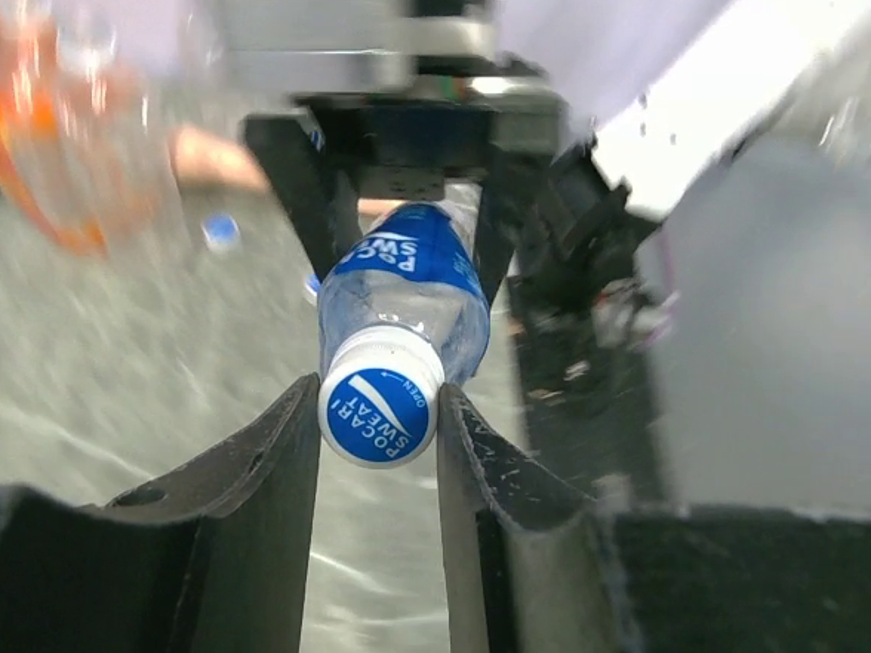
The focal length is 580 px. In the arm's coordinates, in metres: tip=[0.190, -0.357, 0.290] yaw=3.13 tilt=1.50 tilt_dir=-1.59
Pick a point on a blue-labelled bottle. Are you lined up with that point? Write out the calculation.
Blue-labelled bottle: pixel (402, 302)
Where the gripper would land, going straight down: (333, 597)
Gap right in the image ≈ 0.005 m
Gap up in the image ≈ 0.031 m
Image right, in the arm's axes = (cos(yaw), sin(yaw)) = (cos(3.13), sin(3.13)) = (-1.000, 0.012)
Image up, in the arm's axes = (-sin(yaw), cos(yaw)) = (-0.012, -1.000)
Move = gap right · image right + gap up · image up = 0.005 · (-1.000, 0.012) + 0.031 · (-0.012, -1.000) = (-0.005, -0.031) m
New position = tip + move = (0.190, -0.357) + (-0.005, -0.031) = (0.185, -0.388) m
Length of the move = √((-0.005)² + (-0.031)²) = 0.031 m
Lined up (within 0.02 m)? 0.031 ≥ 0.02, so no
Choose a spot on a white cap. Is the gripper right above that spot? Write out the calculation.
White cap: pixel (382, 381)
Where the gripper would land, going straight down: (333, 597)
Gap right in the image ≈ -0.001 m
Gap up in the image ≈ -0.004 m
Image right, in the arm's axes = (cos(yaw), sin(yaw)) = (cos(3.13), sin(3.13)) = (-1.000, 0.012)
Image up, in the arm's axes = (-sin(yaw), cos(yaw)) = (-0.012, -1.000)
Move = gap right · image right + gap up · image up = -0.001 · (-1.000, 0.012) + (-0.004) · (-0.012, -1.000) = (0.001, 0.004) m
New position = tip + move = (0.190, -0.357) + (0.001, 0.004) = (0.191, -0.353) m
Length of the move = √(0.001² + 0.004²) = 0.004 m
Lined up (within 0.02 m)? 0.004 < 0.02, so yes
